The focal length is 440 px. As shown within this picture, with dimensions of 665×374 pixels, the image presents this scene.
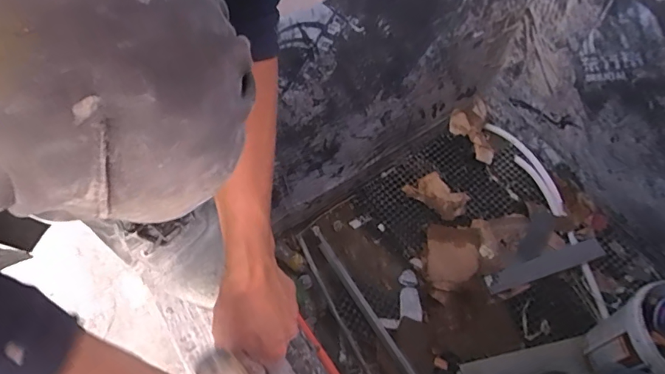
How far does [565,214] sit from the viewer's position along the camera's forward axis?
5.628 ft

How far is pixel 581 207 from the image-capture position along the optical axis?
5.582ft

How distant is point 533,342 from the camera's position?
1.51m

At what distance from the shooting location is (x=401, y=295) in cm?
167.0

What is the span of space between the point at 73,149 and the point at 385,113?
140.7 cm

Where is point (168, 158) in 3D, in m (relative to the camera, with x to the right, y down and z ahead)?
(-0.061, -0.011, 0.163)

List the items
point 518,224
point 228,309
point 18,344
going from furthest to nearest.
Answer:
point 518,224 > point 228,309 > point 18,344

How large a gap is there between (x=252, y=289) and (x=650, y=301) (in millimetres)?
1386

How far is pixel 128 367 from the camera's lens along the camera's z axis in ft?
1.02

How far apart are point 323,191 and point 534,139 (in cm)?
93.8

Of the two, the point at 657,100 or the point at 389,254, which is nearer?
the point at 657,100

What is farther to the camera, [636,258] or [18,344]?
[636,258]

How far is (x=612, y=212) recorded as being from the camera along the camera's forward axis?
1687 mm

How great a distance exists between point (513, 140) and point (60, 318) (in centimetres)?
194.2

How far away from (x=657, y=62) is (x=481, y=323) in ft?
3.24

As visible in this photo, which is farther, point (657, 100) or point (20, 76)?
point (657, 100)

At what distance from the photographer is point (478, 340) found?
153.8 centimetres

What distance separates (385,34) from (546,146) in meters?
1.02

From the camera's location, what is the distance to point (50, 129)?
13.6 centimetres

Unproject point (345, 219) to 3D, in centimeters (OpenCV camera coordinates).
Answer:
(5.5, 13.6, 182.5)

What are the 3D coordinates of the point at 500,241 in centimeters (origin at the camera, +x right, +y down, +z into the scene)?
(65.1, 21.1, 168.9)

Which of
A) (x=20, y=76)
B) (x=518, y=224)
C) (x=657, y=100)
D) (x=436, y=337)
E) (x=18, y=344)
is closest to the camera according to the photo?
(x=20, y=76)

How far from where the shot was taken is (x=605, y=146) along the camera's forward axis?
60.99 inches
